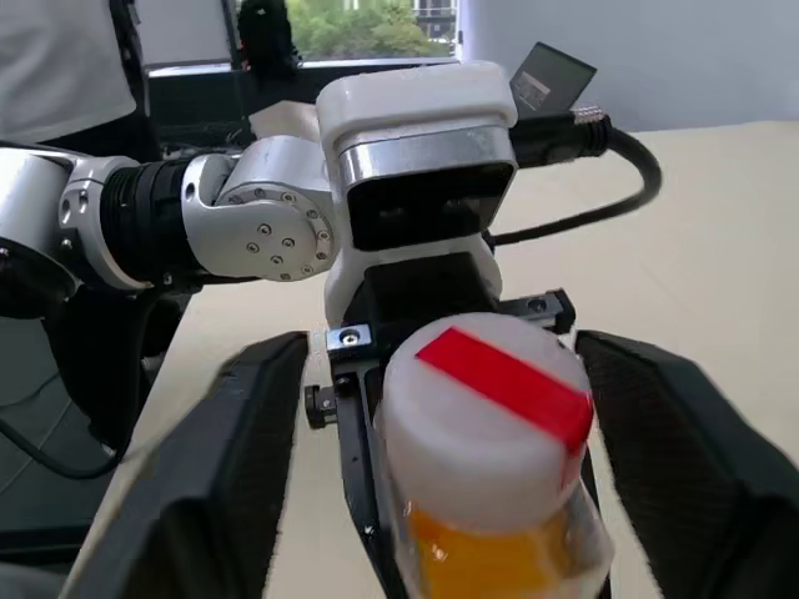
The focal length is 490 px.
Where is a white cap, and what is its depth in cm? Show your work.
Position in the image: (487, 406)
Opposite edges: (462, 527), (505, 316)
Size in the image = √((505 - 462)² + (527 - 316)²) = 215 px
Actual size ≈ 4.2 cm
Distance = focal length × actual size / size in the image = 490 × 4.2 / 215 = 9.6 cm
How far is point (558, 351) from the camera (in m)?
0.097
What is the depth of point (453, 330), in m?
0.102
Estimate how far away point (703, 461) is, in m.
0.064
